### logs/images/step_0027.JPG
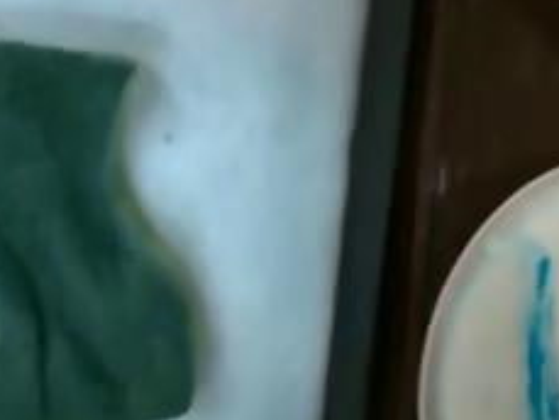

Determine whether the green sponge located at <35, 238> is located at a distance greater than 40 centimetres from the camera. No
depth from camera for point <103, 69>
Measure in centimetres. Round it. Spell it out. Twenty-six centimetres
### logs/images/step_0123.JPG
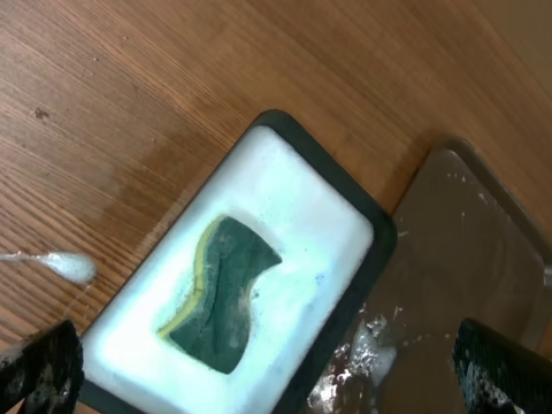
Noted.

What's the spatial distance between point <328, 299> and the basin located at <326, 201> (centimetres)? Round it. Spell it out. Ten centimetres
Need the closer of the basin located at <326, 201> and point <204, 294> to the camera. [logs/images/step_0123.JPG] Point <204, 294>
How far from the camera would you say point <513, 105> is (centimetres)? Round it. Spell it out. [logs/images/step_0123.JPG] Fifty-three centimetres
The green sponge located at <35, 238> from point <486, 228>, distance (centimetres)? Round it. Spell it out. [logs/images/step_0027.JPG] Fifteen centimetres
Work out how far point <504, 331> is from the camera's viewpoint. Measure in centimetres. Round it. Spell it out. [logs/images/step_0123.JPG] Forty-nine centimetres
